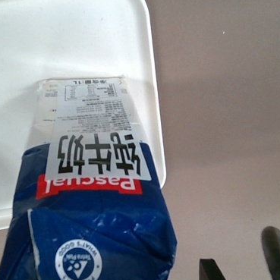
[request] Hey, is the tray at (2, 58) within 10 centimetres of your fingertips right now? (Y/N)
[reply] N
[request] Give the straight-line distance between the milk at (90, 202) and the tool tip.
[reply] Approximately 6.4 centimetres
